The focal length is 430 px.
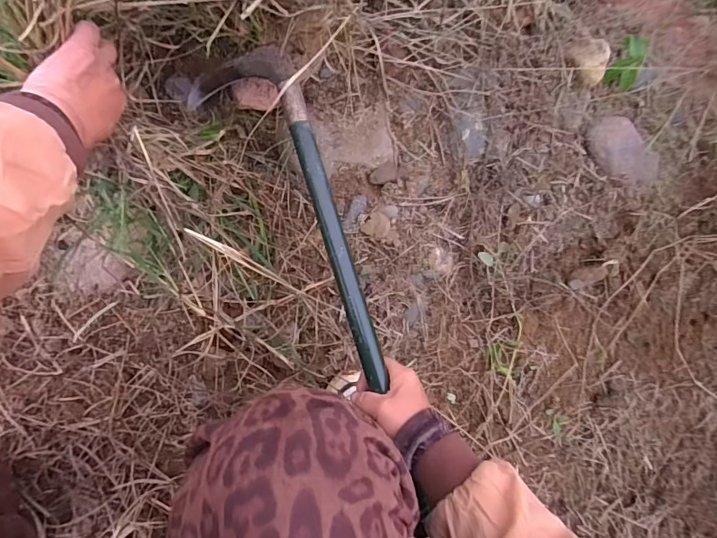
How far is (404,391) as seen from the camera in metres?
0.425

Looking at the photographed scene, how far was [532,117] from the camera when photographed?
24.73 inches

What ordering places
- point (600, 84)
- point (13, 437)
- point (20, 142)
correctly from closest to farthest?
point (20, 142) → point (13, 437) → point (600, 84)

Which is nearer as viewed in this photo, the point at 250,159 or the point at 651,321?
the point at 250,159

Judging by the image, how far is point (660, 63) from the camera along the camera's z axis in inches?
26.54

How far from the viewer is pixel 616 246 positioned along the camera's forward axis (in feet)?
2.197

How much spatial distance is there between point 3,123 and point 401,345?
1.642 ft

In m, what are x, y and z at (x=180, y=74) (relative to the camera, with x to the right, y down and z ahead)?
(-0.232, -0.252, 0.546)

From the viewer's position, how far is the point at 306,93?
568mm

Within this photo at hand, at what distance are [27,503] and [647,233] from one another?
92.1cm

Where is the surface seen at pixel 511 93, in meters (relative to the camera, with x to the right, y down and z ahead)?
(0.219, -0.251, 0.617)

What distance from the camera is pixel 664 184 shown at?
0.675 meters

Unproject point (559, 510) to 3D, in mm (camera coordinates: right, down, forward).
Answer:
(302, 365, 654)

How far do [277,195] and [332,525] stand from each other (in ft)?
1.428

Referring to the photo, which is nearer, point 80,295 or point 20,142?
point 20,142

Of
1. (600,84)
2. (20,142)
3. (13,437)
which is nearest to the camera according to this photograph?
(20,142)

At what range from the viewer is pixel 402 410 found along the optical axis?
412 millimetres

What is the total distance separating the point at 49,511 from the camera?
50.3 cm

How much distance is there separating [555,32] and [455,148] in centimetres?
23.8

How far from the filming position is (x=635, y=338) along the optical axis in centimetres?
67.1

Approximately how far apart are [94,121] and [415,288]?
427 millimetres

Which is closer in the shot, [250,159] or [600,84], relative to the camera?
[250,159]

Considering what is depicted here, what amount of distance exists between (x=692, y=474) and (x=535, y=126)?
1.970 feet
